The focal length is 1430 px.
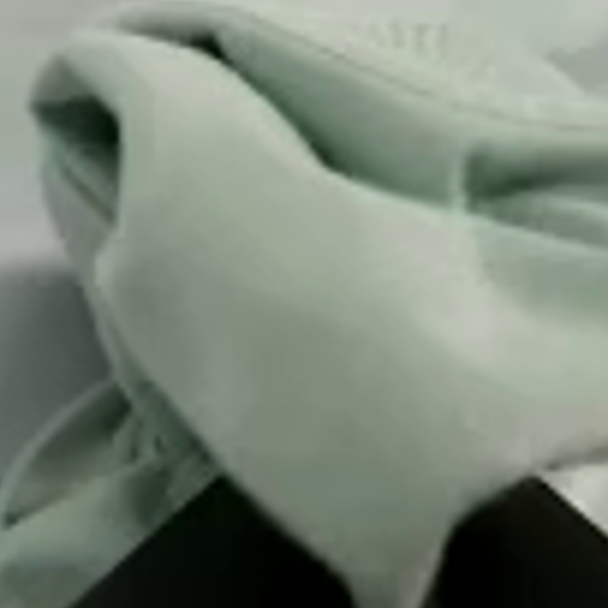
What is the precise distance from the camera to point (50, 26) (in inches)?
8.01

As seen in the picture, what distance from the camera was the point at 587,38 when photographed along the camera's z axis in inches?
11.83

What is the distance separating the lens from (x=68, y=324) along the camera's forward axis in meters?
0.217

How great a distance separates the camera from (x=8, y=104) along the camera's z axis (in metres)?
0.202

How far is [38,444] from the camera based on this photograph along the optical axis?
216 millimetres

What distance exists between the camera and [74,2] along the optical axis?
0.205 m

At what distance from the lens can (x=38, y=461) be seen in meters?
0.216

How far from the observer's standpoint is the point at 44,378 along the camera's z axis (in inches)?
8.51

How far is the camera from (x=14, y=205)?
0.206 metres
